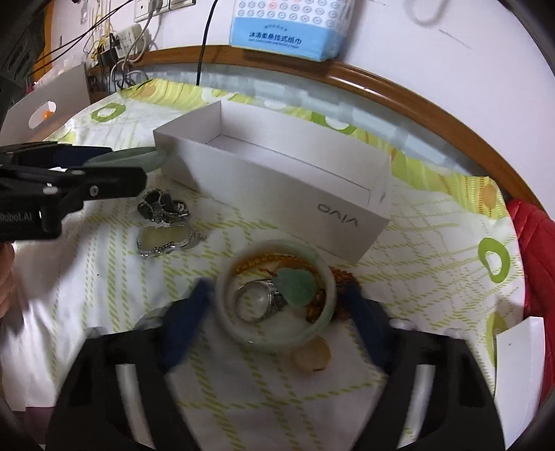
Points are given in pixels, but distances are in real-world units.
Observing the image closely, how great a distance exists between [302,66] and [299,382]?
1.165 feet

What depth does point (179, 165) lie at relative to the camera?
0.150 meters

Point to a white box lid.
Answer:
[520, 364]

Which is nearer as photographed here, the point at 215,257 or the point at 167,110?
the point at 215,257

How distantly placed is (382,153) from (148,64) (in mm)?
551

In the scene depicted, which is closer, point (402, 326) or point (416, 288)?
point (402, 326)

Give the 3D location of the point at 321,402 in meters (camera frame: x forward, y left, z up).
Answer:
(0.082, -0.025, -0.092)

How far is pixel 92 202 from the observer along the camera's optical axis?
0.471 feet

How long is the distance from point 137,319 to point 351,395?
0.130 metres

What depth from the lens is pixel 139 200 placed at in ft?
0.501

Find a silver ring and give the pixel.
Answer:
(257,300)

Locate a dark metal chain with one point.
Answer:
[161,205]

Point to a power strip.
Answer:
[121, 38]

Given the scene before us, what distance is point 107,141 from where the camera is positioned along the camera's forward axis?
0.665 ft

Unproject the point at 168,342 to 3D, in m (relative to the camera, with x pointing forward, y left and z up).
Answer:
(0.065, 0.041, -0.044)

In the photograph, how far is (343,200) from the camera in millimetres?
110

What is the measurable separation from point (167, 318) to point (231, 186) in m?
0.095

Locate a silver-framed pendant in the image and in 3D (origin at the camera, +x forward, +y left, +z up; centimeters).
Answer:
[163, 239], at (13.2, 7.6, -0.9)

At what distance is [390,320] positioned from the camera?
0.239 feet

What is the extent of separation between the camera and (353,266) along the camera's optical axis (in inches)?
5.48

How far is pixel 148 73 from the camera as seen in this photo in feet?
1.216

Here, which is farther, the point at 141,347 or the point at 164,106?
the point at 164,106

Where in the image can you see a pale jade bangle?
(324,278)
